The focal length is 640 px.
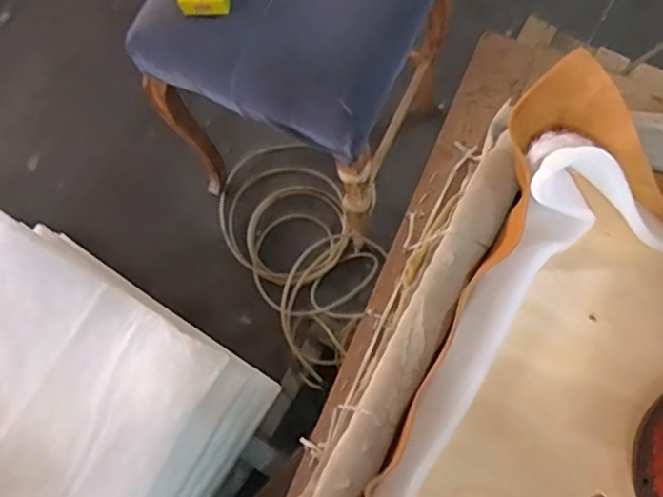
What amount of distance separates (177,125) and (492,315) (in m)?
1.007

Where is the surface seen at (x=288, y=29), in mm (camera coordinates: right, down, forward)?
(-69, -355, 1031)

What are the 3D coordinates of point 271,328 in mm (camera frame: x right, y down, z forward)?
(-156, 207, 1699)

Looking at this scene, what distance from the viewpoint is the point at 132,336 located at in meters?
1.205

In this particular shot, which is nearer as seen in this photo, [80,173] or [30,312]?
[30,312]

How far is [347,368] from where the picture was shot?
1.880ft

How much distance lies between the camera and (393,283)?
58.4cm

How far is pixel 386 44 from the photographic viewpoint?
103.8 cm

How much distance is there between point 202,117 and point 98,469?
0.971 metres

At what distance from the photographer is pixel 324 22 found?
40.72 inches

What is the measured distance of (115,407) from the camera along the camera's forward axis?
1.198 metres

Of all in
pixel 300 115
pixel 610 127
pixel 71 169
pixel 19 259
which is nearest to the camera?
pixel 610 127

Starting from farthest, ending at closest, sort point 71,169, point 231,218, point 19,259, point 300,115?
point 71,169 → point 231,218 → point 19,259 → point 300,115

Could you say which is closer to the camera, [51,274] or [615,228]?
[615,228]

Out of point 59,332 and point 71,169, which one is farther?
point 71,169

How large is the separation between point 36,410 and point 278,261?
2.397ft

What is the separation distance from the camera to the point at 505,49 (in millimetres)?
630

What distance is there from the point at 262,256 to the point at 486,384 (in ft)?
4.214

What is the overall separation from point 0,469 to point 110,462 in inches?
8.54

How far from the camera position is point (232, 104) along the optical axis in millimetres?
1112

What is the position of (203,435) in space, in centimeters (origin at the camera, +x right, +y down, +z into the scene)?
(-22.6, 33.1, 116.7)

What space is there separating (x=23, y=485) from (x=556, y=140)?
3.784 feet

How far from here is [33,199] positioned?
1.988m
